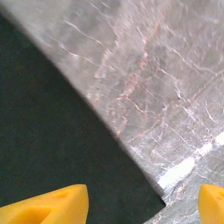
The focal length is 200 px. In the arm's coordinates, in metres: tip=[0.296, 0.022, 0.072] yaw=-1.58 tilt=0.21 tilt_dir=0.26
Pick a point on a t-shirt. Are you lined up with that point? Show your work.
T-shirt: at (36, 134)
Spot straight below the gripper: (147, 145)
Error right in the image ≈ -0.082 m
Error up in the image ≈ 0.008 m
Image right, in the arm's axes = (cos(yaw), sin(yaw)) = (cos(-1.58), sin(-1.58)) = (-0.009, -1.000)
Image up, in the arm's axes = (-sin(yaw), cos(yaw)) = (1.000, -0.009)
Move = error right × image right + error up × image up = -0.082 × (-0.009, -1.000) + 0.008 × (1.000, -0.009) = (0.009, 0.082) m
Goal = tip + move = (0.296, 0.022) + (0.009, 0.082) = (0.305, 0.104) m
Length of the move = √(0.009² + 0.082²) = 0.082 m
Lined up (within 0.02 m)? 0.082 ≥ 0.02, so no
